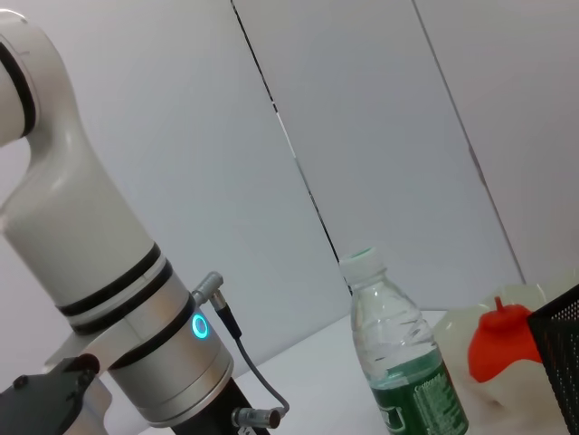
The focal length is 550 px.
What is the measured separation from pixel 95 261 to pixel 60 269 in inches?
0.76

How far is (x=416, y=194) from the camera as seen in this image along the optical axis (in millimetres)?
761

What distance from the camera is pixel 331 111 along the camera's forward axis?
0.858m

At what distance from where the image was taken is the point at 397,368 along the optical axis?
39.6 centimetres

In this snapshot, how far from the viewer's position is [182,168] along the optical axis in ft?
3.011

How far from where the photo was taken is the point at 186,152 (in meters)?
0.923

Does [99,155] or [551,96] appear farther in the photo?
[99,155]

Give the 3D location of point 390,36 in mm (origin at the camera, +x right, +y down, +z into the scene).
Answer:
(119, -229, 695)

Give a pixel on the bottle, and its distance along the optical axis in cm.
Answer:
(398,358), 39.6 cm

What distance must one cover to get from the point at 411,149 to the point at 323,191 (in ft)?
0.851

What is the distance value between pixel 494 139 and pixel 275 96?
18.60 inches

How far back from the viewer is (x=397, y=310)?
0.402 metres

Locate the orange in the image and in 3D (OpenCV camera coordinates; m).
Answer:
[496,342], at (0.175, 0.108, 0.483)

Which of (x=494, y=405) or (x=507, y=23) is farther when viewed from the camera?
(x=507, y=23)

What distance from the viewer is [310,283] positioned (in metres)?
0.983

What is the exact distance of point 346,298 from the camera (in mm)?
1006

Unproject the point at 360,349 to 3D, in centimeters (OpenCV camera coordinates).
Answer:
(4.9, 9.8, 41.2)

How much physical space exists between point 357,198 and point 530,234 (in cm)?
31.7
